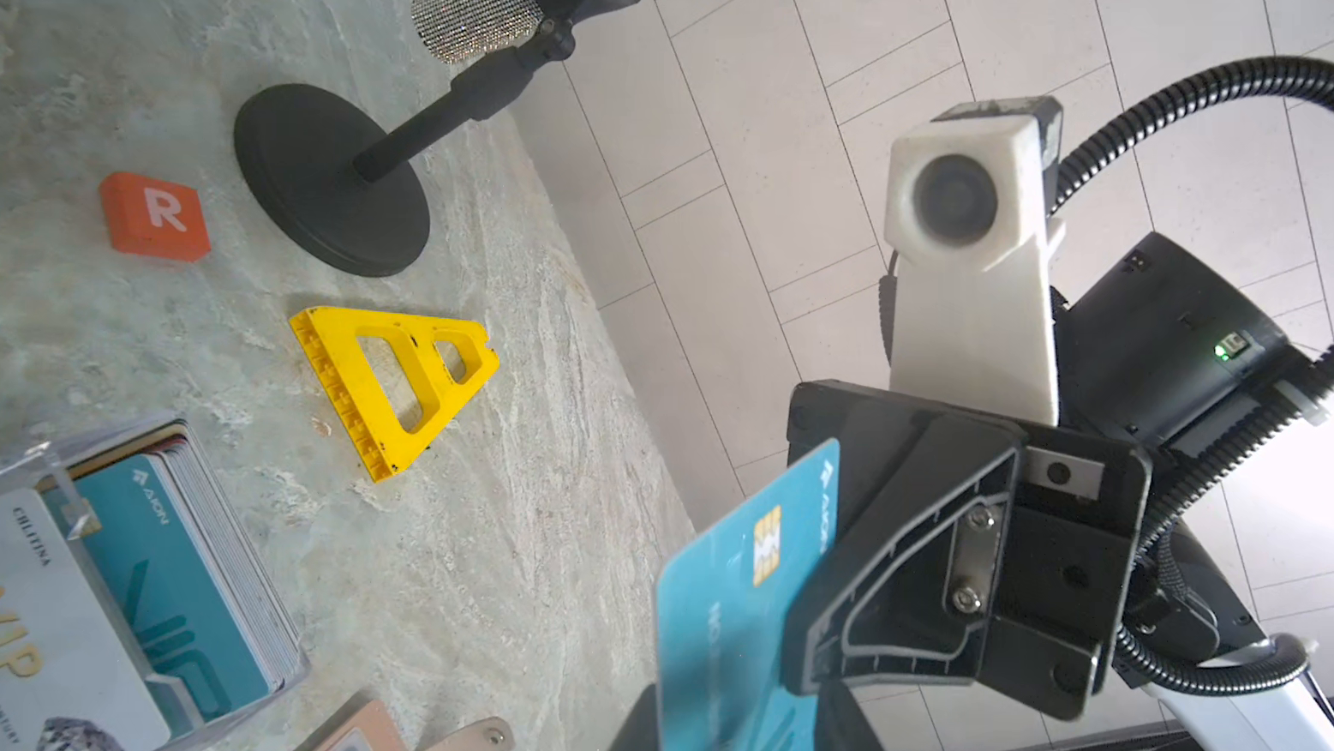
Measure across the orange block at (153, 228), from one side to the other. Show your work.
Real size ≈ 3.4 cm
Opposite edges: (149, 256), (160, 181)
Size in pixels = sqrt((160 - 149)^2 + (256 - 181)^2) = 76 px
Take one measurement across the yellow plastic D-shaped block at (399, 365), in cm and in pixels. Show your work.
Real size ≈ 11.4 cm
Opposite edges: (331, 402), (478, 324)
Size in pixels = sqrt((478 - 331)^2 + (402 - 324)^2) = 166 px
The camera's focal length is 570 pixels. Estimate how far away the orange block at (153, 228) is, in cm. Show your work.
Depth = focal length * real size / size in pixels = 570 * 3.4 / 76 = 25.5 cm
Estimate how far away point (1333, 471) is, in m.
0.582
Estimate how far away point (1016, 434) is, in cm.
13.9
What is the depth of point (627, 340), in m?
0.708
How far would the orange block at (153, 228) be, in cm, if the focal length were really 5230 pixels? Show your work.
Depth = focal length * real size / size in pixels = 5230 * 3.4 / 76 = 234.0 cm
